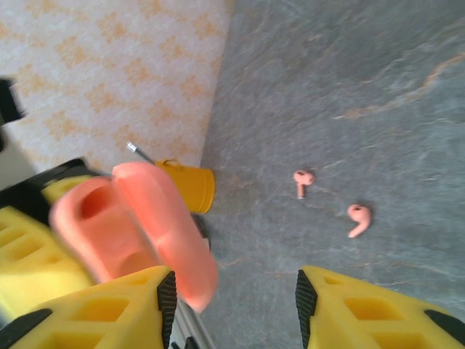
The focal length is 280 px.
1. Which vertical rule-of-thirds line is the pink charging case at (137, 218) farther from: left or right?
right
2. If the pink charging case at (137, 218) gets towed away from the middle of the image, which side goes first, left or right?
left
